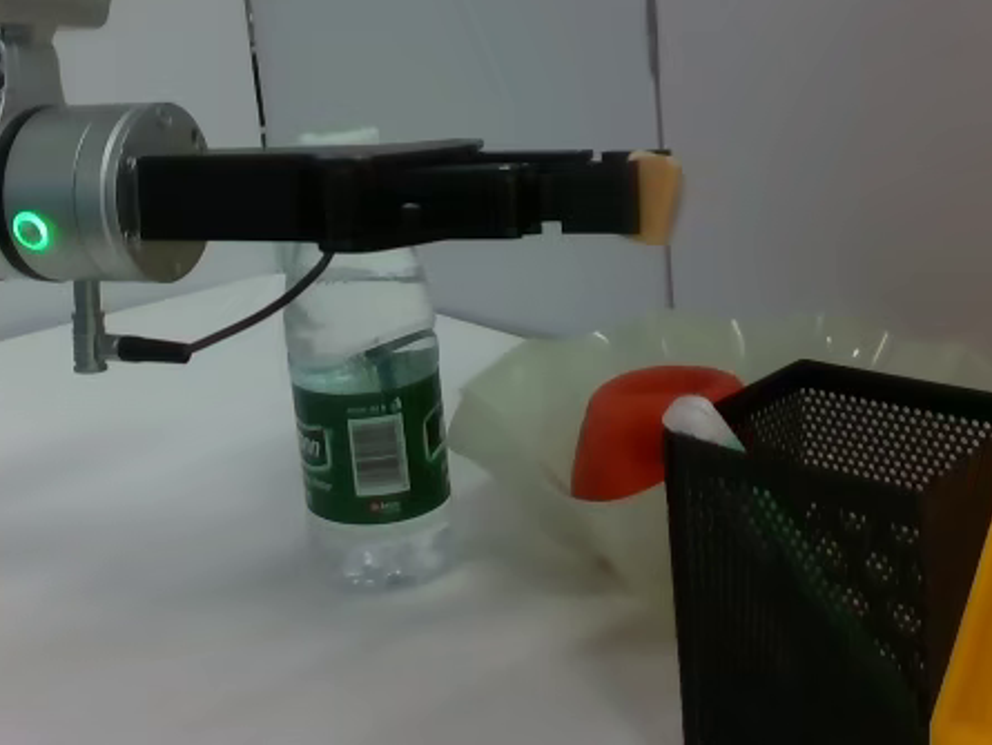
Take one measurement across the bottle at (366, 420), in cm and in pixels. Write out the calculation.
True span ~ 5.6 cm
Opposite edges: (299, 429), (443, 411)
Span in the image = sqrt((443 - 299)**2 + (429 - 411)**2) = 145 px
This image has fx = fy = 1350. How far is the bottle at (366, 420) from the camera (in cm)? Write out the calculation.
Distance from the camera = focal length * true span / span in the image = 1350 * 5.6 / 145 = 52.1 cm
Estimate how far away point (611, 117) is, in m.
0.74
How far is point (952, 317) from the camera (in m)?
0.59
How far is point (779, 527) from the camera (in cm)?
34.7
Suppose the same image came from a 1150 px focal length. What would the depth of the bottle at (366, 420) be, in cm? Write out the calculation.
Distance from the camera = focal length * true span / span in the image = 1150 * 5.6 / 145 = 44.4 cm
